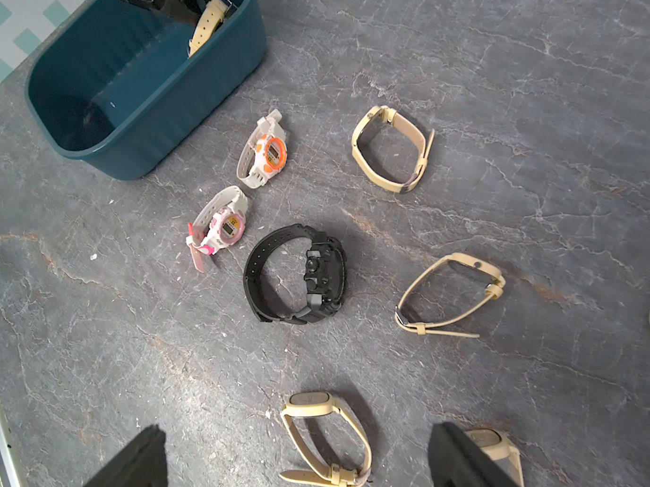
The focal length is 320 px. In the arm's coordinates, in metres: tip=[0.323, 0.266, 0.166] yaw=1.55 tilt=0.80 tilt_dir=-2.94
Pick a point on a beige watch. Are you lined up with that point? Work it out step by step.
Beige watch: pixel (327, 447)
Where the gripper would land if it went straight down: (339, 411)
Gap right in the picture ≈ -0.012 m
Gap up in the picture ≈ -0.026 m
Picture right, in the arm's axes = (cos(yaw), sin(yaw)) = (cos(1.55), sin(1.55)) = (0.021, 1.000)
Picture up, in the arm's axes = (-sin(yaw), cos(yaw)) = (-1.000, 0.021)
Move = gap right × picture right + gap up × picture up = -0.012 × (0.021, 1.000) + (-0.026) × (-1.000, 0.021) = (0.026, -0.013) m
Target = tip + move = (0.323, 0.266) + (0.026, -0.013) = (0.349, 0.253) m
Length of the move = √(0.026² + (-0.013)²) = 0.029 m
Lined up (within 0.02 m)? 0.029 ≥ 0.02, so no
